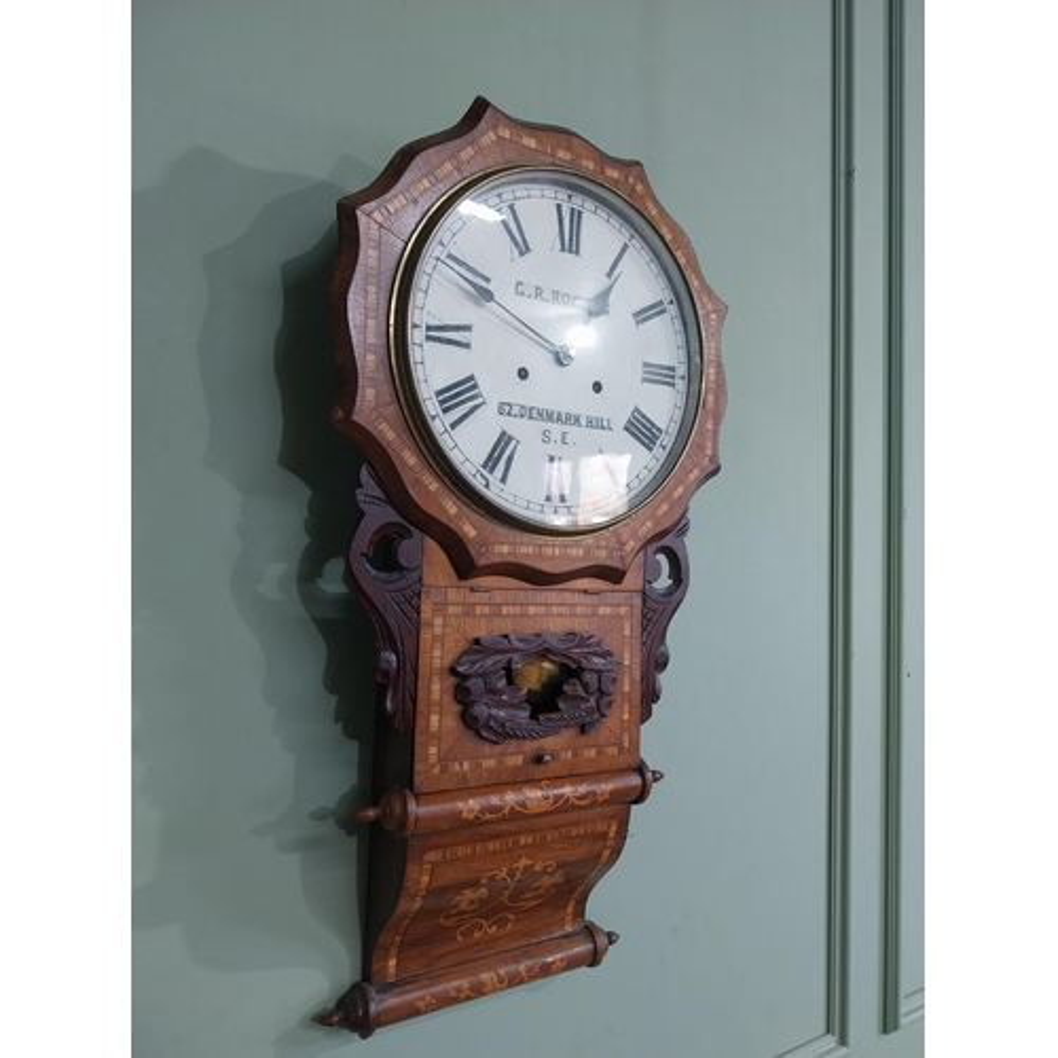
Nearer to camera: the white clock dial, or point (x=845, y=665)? The closer one is the white clock dial.
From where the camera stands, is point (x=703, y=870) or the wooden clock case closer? Pretty sure it's the wooden clock case.
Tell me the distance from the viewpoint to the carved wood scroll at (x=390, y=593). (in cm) Looks like 94.5 centimetres.
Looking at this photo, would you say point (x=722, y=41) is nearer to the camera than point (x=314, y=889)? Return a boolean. False
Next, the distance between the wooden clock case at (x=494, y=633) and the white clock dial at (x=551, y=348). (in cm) About 23.2 centimetres, straight-line.
